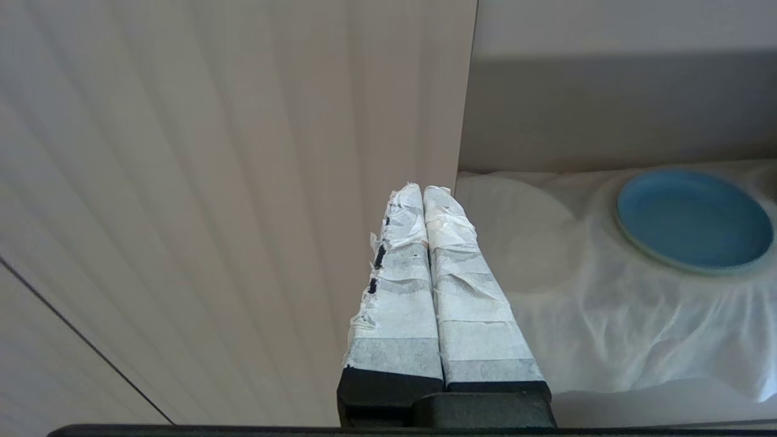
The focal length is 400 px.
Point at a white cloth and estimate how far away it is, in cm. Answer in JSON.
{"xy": [632, 323], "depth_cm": 53.3}
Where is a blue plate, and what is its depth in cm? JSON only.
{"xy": [692, 220], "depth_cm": 60.3}
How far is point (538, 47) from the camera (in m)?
0.272
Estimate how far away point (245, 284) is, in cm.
40.1
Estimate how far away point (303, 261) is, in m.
0.380
